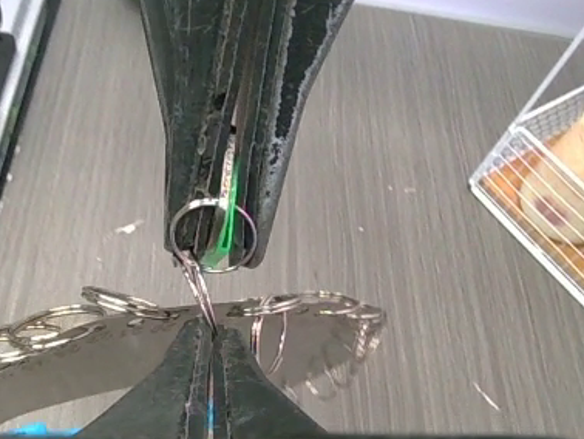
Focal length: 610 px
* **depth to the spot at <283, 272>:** 47 cm
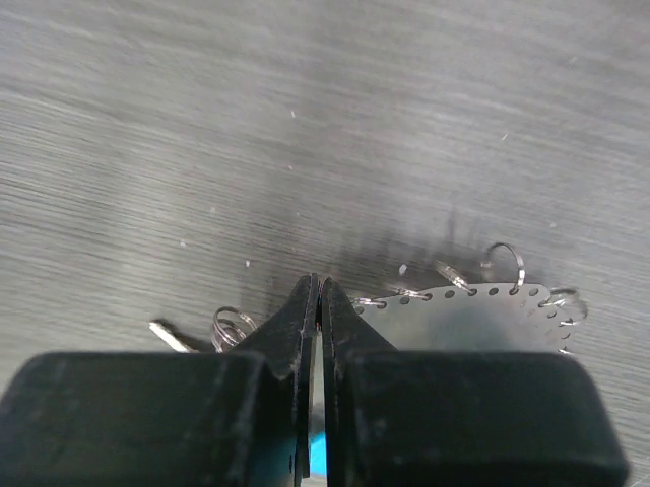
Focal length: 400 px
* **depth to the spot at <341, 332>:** 9 cm
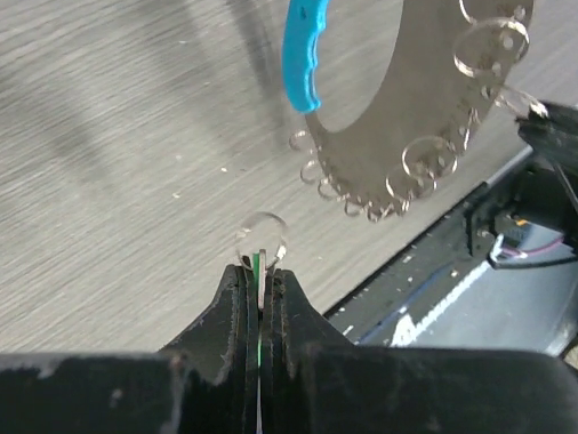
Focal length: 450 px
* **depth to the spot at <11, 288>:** 22 cm
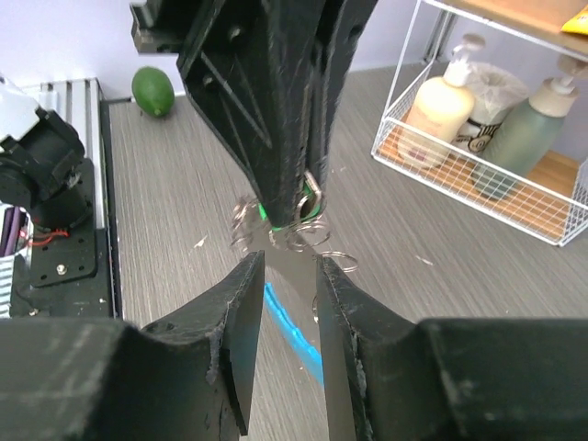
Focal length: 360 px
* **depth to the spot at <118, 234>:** 46 cm
